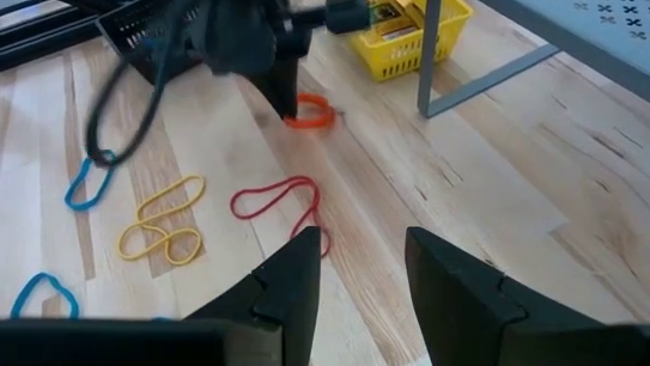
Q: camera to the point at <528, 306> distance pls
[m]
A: Roughly 0.062 m.
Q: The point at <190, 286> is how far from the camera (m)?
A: Roughly 0.306 m.
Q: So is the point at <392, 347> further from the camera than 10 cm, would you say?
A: Yes.
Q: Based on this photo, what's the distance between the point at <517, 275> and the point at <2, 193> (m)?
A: Roughly 0.478 m.
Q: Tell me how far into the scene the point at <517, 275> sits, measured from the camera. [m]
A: Roughly 0.278 m.
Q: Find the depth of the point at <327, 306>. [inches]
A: Roughly 11.2 in.
